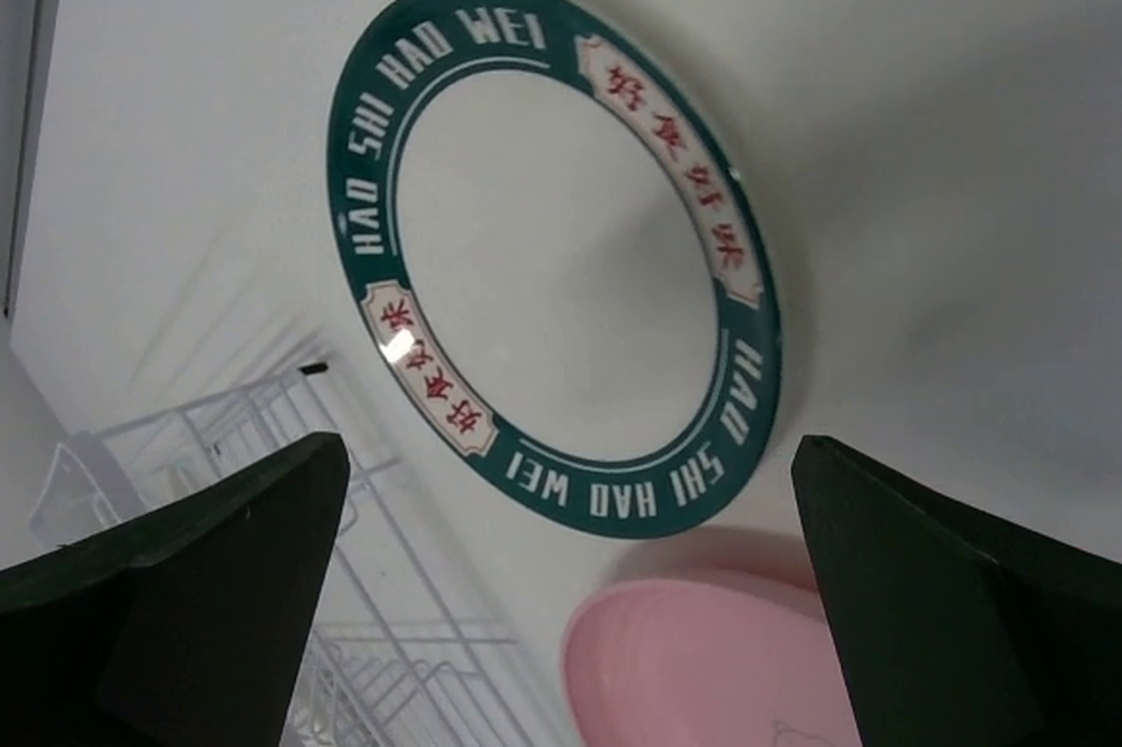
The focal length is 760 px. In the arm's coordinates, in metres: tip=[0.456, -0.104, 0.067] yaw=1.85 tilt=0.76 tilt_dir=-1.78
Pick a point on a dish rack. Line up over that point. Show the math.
Dish rack: at (420, 697)
Going straight down, the gripper lands at: (736, 321)
Offset right in the image ≈ -0.203 m
Offset up in the image ≈ -0.362 m
Image right, in the arm's axes = (cos(yaw), sin(yaw)) = (cos(1.85), sin(1.85)) = (-0.276, 0.961)
Image up, in the arm's axes = (-sin(yaw), cos(yaw)) = (-0.961, -0.276)
Move = offset right × image right + offset up × image up = -0.203 × (-0.276, 0.961) + (-0.362) × (-0.961, -0.276) = (0.404, -0.095) m
Goal = tip + move = (0.456, -0.104) + (0.404, -0.095) = (0.860, -0.199) m
Length of the move = √(0.404² + (-0.095)²) = 0.415 m
Lined up already (within 0.02 m)? 0.415 ≥ 0.02, so no
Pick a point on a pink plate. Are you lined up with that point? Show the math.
Pink plate: at (703, 678)
Going straight down, the gripper lands at: (736, 321)
Offset right in the image ≈ -0.003 m
Offset up in the image ≈ -0.162 m
Image right, in the arm's axes = (cos(yaw), sin(yaw)) = (cos(1.85), sin(1.85)) = (-0.276, 0.961)
Image up, in the arm's axes = (-sin(yaw), cos(yaw)) = (-0.961, -0.276)
Move = offset right × image right + offset up × image up = -0.003 × (-0.276, 0.961) + (-0.162) × (-0.961, -0.276) = (0.157, 0.042) m
Goal = tip + move = (0.456, -0.104) + (0.157, 0.042) = (0.613, -0.062) m
Length of the move = √(0.157² + 0.042²) = 0.163 m
Lined up (within 0.02 m)? 0.163 ≥ 0.02, so no
